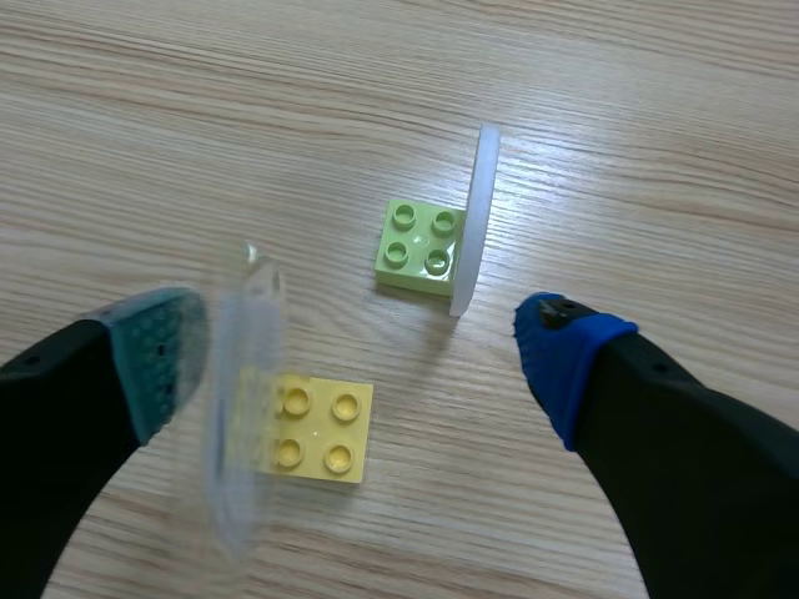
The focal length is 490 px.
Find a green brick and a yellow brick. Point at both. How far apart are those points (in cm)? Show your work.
Green brick: at (418, 245), depth ≈ 19.7 cm
Yellow brick: at (313, 428), depth ≈ 18.6 cm
Offset across the image ≈ 8.2 cm
Depth offset = 19.7 - 18.6 = 1.1 cm
Straight-line distance = sqrt(offset across the image^2 + depth offset^2) = sqrt(8.2^2 + 1.1^2) = 8.3 cm
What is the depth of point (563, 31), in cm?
25.0
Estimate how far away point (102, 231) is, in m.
0.22
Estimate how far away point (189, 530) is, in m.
0.19
